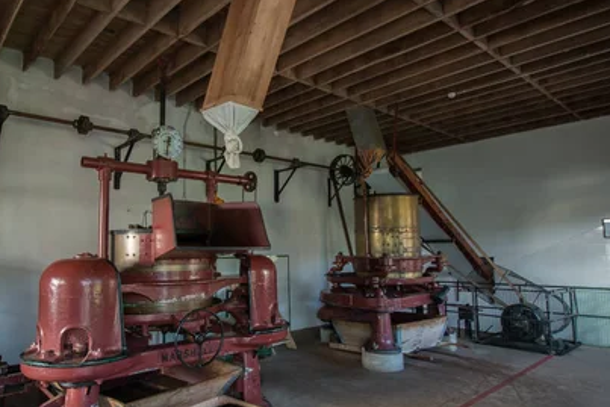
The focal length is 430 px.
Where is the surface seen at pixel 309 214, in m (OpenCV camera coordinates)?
(0.05, 0.22, 8.49)

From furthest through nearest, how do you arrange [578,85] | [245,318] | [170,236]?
[578,85] → [245,318] → [170,236]

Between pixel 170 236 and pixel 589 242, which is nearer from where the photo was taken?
pixel 170 236

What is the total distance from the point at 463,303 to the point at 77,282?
7555mm

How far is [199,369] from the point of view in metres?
3.90

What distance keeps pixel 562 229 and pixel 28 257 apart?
8.63 metres

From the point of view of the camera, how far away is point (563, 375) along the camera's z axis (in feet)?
17.4

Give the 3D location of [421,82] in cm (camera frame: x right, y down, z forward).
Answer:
(155, -164, 615)

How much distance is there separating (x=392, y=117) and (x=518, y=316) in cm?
375

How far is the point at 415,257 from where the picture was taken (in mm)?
6518

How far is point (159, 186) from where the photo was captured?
372 centimetres

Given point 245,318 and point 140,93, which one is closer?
point 245,318

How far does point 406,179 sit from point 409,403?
15.1 ft

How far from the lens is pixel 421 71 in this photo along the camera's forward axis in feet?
18.8

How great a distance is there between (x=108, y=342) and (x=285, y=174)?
5.70 m

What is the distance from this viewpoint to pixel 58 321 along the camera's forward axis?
8.64ft

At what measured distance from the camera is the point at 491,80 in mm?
6271

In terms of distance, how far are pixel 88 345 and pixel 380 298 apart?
3855 mm

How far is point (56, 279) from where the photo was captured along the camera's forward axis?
2.67 m

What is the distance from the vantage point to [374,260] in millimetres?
6271

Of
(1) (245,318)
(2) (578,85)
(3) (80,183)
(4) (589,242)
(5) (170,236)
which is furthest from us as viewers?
(4) (589,242)

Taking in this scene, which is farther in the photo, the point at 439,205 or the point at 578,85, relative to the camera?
the point at 439,205

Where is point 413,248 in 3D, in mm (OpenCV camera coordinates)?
(1631, 710, 6756)
